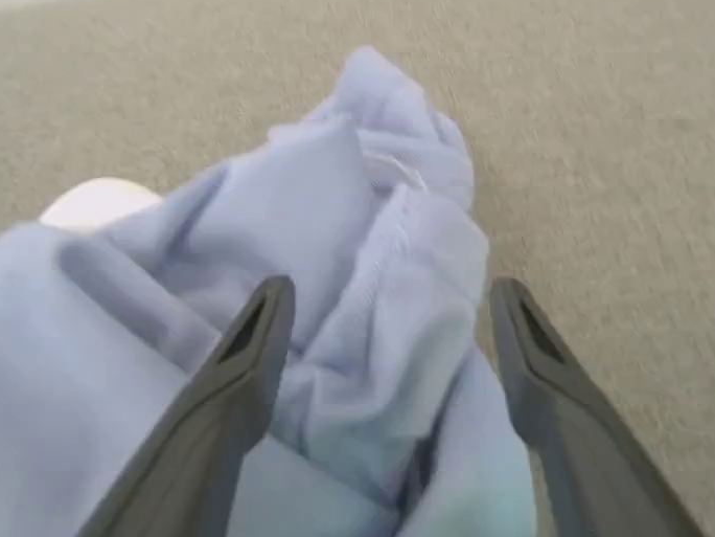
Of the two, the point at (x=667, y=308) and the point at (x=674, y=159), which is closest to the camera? The point at (x=667, y=308).
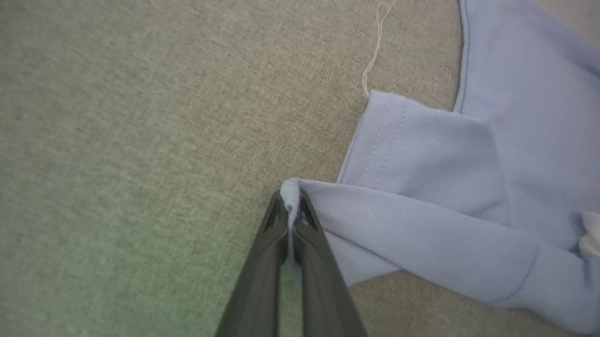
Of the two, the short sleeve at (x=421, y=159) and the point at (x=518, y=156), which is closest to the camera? The short sleeve at (x=421, y=159).
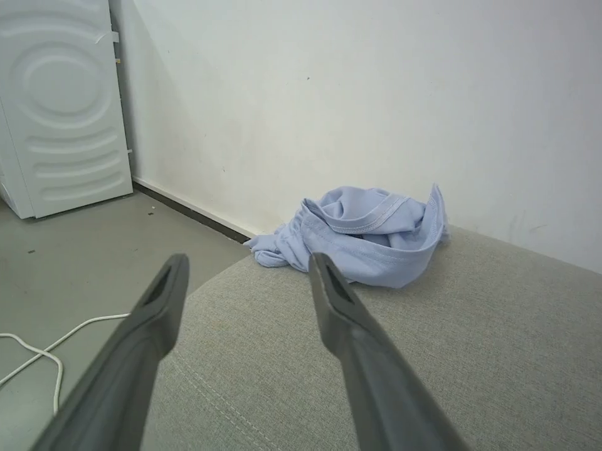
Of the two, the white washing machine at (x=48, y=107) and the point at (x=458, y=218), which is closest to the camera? The point at (x=458, y=218).
